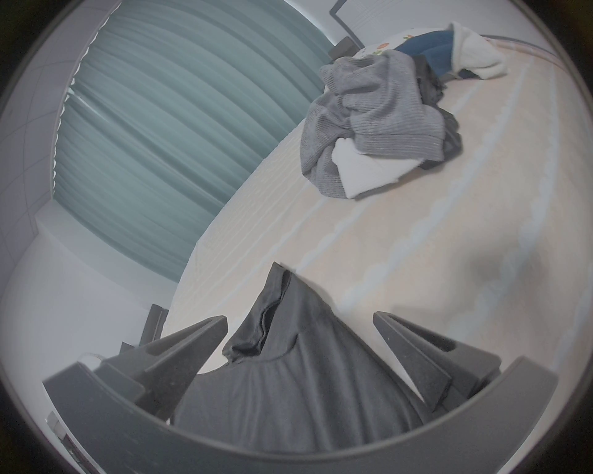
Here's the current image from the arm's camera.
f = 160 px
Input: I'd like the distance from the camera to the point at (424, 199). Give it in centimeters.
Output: 13.1 centimetres.
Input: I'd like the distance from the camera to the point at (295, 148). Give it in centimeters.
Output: 55.8 centimetres.
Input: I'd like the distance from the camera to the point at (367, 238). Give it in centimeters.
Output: 16.0 centimetres.
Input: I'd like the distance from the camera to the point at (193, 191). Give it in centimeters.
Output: 129.4 centimetres.
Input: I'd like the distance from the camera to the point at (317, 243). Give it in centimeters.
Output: 21.1 centimetres.
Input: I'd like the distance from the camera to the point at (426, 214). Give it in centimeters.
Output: 12.2 centimetres.
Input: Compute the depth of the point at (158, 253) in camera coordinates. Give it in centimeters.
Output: 165.3 centimetres.
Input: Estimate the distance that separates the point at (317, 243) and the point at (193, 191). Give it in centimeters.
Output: 152.2 centimetres.
